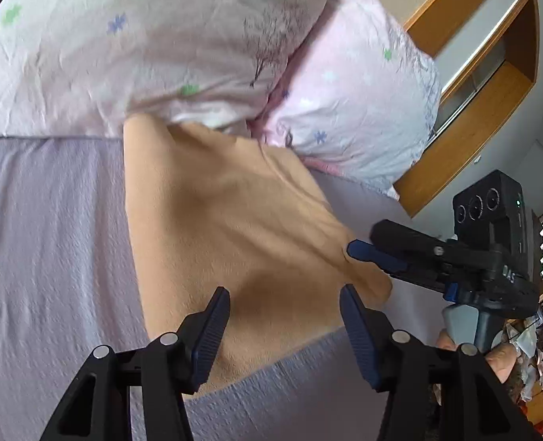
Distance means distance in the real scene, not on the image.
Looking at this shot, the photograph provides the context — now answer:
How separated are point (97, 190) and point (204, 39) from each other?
0.180 m

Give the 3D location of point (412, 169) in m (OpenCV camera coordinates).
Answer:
(1.072, -0.400, 1.623)

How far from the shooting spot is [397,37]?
12.23 inches

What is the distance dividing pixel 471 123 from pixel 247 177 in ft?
6.038

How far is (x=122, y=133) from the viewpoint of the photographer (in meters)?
0.221

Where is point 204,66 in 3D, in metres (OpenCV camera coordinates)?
(-0.075, -0.167, 0.219)

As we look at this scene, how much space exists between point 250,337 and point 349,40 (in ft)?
1.335

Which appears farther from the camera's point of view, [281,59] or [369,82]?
[369,82]

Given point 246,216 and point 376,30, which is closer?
point 246,216

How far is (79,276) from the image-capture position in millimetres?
129

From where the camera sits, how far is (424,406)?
0.039 meters

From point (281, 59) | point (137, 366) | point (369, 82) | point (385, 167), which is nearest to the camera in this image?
point (137, 366)

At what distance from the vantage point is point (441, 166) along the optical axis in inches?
56.31

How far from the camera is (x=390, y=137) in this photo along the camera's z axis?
418 millimetres

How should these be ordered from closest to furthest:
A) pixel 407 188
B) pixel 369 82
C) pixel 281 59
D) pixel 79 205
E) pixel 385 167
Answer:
pixel 79 205, pixel 281 59, pixel 369 82, pixel 385 167, pixel 407 188

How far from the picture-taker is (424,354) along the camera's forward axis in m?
0.058

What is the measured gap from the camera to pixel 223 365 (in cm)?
12.0

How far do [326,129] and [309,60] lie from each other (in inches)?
4.64

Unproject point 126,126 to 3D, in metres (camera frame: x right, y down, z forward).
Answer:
(-0.148, -0.096, 0.202)

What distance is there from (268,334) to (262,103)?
0.304 m

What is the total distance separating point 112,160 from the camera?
20.9 centimetres

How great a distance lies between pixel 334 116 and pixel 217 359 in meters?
0.363
